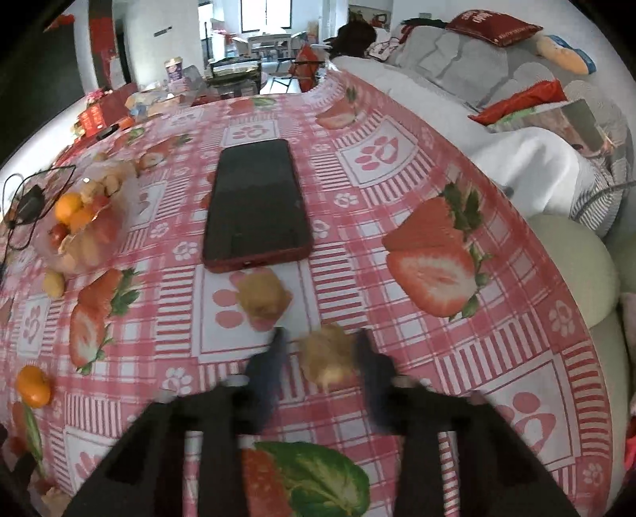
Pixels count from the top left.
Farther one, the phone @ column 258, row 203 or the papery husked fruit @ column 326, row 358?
The phone is deeper.
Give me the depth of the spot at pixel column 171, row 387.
It's 10.6 cm away.
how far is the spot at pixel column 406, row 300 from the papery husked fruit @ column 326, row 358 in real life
Roughly 6.1 cm in a straight line.
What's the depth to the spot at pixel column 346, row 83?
About 27.7 cm.
